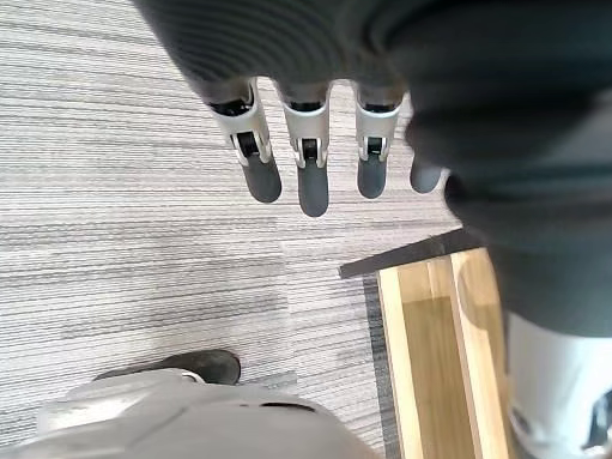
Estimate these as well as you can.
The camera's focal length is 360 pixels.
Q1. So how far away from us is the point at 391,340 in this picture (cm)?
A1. From the viewpoint of this photo, the point at 391,340 is 49.0 cm away.

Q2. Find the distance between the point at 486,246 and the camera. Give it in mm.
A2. The estimated depth of the point at 486,246 from the camera is 59 mm.

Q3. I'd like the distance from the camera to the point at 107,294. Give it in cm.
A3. The point at 107,294 appears at a camera distance of 49.4 cm.

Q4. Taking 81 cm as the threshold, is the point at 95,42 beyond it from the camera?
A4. no

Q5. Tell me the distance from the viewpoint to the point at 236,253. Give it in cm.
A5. From the viewpoint of this photo, the point at 236,253 is 54.4 cm away.

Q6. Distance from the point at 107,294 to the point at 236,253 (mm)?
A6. The estimated distance from the point at 107,294 to the point at 236,253 is 169 mm.

